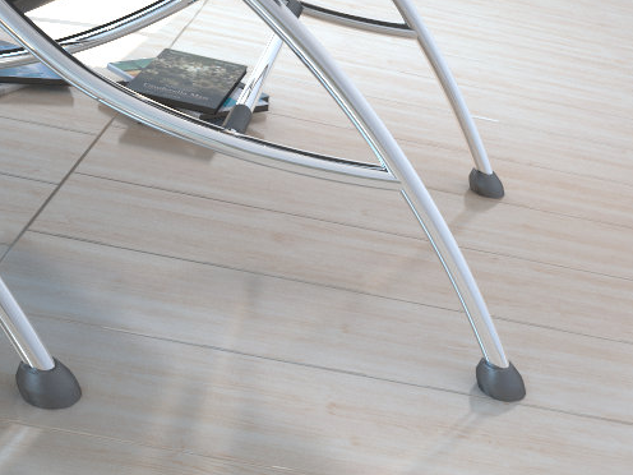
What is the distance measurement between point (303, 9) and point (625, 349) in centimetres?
90

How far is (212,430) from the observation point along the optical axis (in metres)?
1.45

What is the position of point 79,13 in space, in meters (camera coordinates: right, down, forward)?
(-0.58, -0.55, 2.94)

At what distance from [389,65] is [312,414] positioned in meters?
1.65

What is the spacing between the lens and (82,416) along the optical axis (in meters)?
1.44

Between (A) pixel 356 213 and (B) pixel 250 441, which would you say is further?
(A) pixel 356 213

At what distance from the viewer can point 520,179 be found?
2426 mm

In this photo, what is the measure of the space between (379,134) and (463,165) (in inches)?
38.8

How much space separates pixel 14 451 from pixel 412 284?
77 centimetres

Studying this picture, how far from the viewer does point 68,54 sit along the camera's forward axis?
1.50 meters

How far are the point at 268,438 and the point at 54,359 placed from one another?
0.29 m

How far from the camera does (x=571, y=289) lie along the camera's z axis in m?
1.98

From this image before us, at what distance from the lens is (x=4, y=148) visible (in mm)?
2133

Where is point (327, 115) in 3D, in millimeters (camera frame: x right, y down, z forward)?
(26, -273, 2582)

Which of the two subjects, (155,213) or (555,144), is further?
(555,144)

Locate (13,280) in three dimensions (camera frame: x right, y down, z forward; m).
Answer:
(-0.44, 0.06, 1.72)

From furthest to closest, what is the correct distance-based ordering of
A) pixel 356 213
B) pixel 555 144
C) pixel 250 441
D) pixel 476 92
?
pixel 476 92 > pixel 555 144 > pixel 356 213 > pixel 250 441

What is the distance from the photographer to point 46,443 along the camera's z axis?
1.38 meters

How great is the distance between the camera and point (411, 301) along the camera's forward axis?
1.85 m

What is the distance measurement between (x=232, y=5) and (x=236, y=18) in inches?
4.8

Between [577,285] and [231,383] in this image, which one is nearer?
[231,383]

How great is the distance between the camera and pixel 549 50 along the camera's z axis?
344cm

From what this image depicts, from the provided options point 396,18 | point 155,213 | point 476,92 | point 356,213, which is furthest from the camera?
point 396,18
